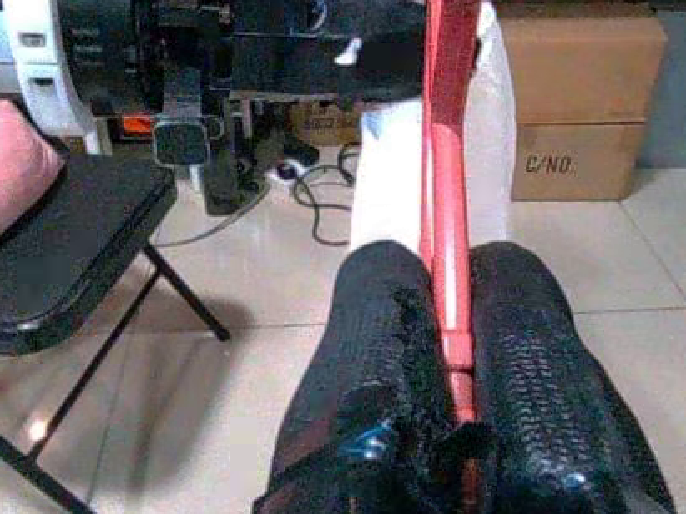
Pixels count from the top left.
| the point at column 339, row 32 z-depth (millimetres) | 159 |
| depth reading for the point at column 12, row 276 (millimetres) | 846 |
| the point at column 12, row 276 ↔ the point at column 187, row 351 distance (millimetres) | 362 |
